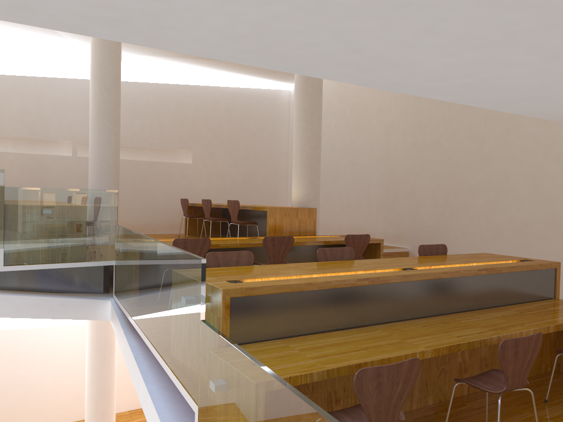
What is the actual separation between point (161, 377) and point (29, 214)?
235 cm

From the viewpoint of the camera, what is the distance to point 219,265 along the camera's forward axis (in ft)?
11.6

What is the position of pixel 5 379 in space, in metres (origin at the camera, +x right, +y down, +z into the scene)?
(-4.57, 2.79, 8.08)

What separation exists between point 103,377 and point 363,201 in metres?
5.01

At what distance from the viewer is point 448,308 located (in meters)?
3.52

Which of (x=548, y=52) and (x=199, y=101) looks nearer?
(x=548, y=52)

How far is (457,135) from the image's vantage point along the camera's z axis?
687 centimetres

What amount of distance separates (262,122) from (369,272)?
7.42 metres

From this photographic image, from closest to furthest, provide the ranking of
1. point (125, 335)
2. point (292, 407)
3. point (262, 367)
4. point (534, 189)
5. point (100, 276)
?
point (292, 407)
point (262, 367)
point (125, 335)
point (100, 276)
point (534, 189)

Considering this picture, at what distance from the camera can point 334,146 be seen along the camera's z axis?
9325mm

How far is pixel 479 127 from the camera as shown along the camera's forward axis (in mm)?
6575

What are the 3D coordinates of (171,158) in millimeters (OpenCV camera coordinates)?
(-2166, -1037, 9627)

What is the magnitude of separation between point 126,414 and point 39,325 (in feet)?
7.50

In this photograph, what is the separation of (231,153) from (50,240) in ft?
17.9

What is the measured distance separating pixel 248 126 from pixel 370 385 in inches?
338

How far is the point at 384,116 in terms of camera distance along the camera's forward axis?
815 centimetres

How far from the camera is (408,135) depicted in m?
7.68

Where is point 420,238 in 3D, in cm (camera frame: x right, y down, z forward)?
(213, 42, 744)

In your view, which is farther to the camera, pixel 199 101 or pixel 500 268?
pixel 199 101

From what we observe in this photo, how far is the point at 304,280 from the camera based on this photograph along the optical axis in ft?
9.59

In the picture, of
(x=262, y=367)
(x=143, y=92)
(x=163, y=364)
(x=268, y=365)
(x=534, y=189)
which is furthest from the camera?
(x=143, y=92)

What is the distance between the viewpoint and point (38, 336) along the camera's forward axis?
8309 mm

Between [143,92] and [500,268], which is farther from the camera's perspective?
[143,92]
